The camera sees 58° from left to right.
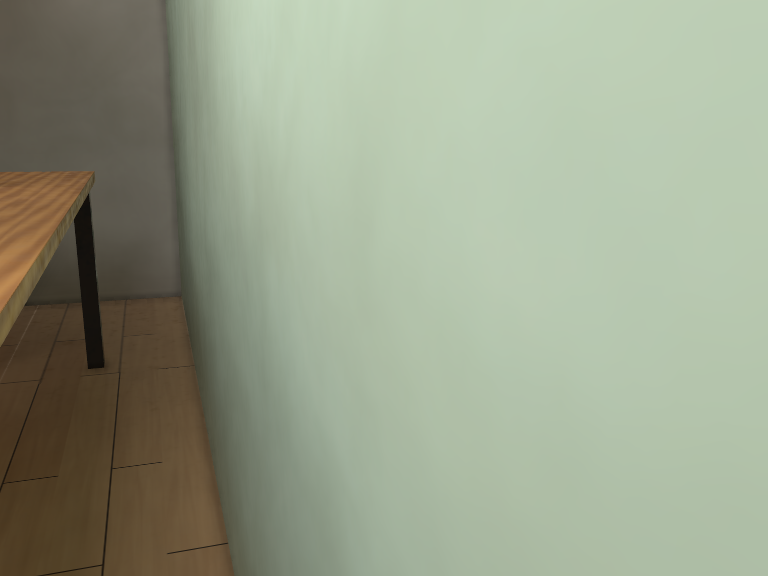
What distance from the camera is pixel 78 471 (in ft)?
6.436

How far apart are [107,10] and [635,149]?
360.4 centimetres

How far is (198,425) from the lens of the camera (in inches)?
88.78

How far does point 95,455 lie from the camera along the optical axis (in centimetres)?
205.1

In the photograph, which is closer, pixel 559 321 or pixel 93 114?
pixel 559 321

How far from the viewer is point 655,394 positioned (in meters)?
0.187

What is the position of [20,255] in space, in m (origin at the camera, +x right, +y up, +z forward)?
(-0.639, 0.057, 1.211)

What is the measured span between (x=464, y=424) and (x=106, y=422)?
220.3cm

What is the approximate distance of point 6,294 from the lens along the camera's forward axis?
3.196ft

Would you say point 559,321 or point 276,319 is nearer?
point 559,321

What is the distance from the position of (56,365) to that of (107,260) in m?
0.946

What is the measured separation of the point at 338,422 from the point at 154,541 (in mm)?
1343

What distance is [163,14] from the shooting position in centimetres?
334.3

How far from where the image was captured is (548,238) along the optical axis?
0.764ft

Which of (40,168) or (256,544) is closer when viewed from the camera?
(256,544)

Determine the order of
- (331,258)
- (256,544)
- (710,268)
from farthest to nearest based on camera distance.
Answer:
(256,544)
(331,258)
(710,268)

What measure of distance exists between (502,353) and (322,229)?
0.297 meters

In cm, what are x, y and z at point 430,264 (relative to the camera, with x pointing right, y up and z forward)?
(2.3, 1.1, 33.4)

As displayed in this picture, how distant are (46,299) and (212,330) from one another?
219.8 centimetres

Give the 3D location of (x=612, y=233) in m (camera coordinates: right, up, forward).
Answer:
(0.066, 0.016, 0.200)

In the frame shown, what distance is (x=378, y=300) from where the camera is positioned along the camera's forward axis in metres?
0.416

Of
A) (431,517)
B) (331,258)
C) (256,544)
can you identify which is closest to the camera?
(431,517)

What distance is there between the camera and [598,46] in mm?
201
